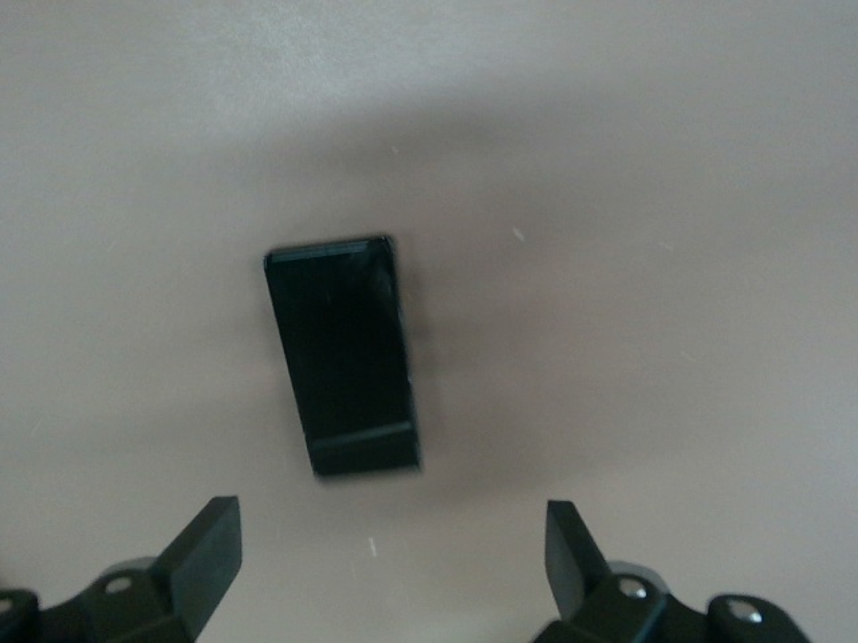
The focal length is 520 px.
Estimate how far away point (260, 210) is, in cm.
27.7
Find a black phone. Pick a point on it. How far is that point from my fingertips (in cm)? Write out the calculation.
Where the fingertips would meet: pixel (398, 512), depth ≈ 16.4 cm
Black phone: pixel (335, 291), depth ≈ 28.7 cm
Ahead = object depth - fingertip depth = 28.7 - 16.4 = 12.3 cm
Right of the fingertips ≈ -4.3 cm
Down from the fingertips ≈ -7.8 cm
Distance = √(ahead² + right² + down²) = √(12.3² + (-4.3)² + (-7.8)²) = 15.2 cm
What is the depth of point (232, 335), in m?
0.30
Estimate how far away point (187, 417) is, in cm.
32.2
